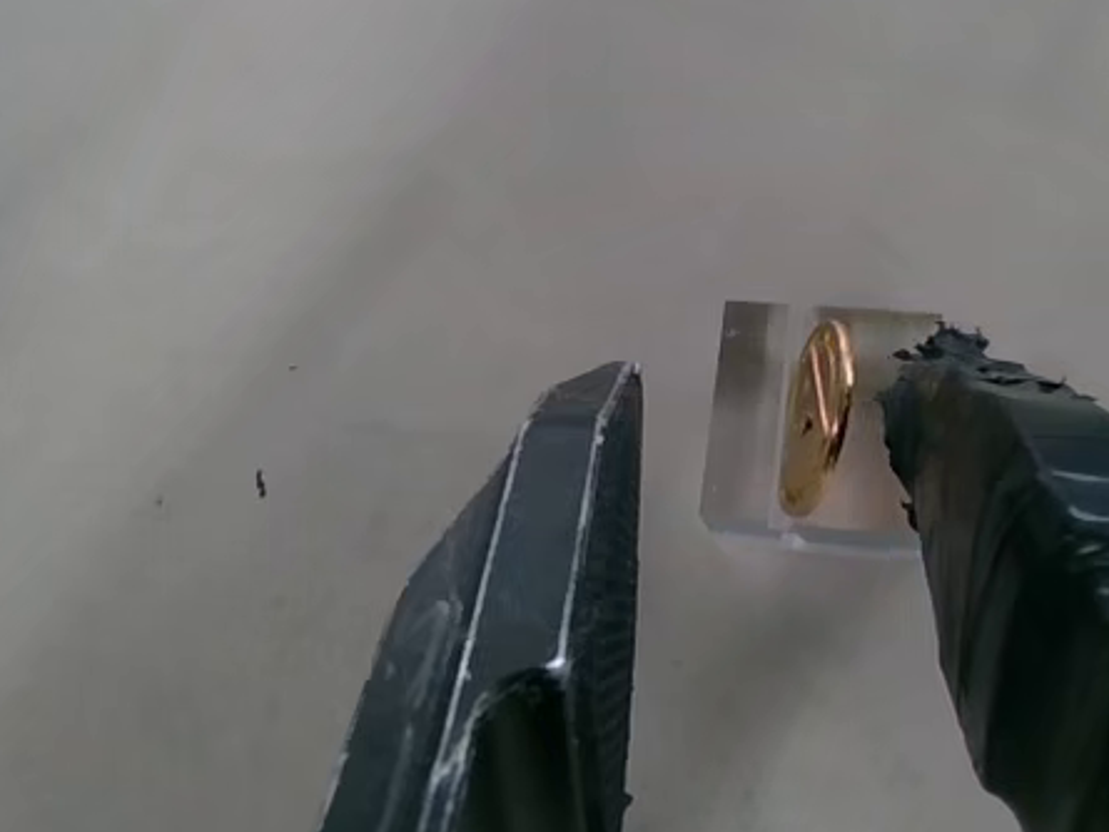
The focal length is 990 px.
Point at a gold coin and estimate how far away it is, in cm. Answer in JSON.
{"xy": [818, 414], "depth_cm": 10.9}
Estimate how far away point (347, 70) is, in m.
0.174
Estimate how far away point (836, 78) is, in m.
0.161
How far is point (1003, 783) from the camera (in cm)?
7.3
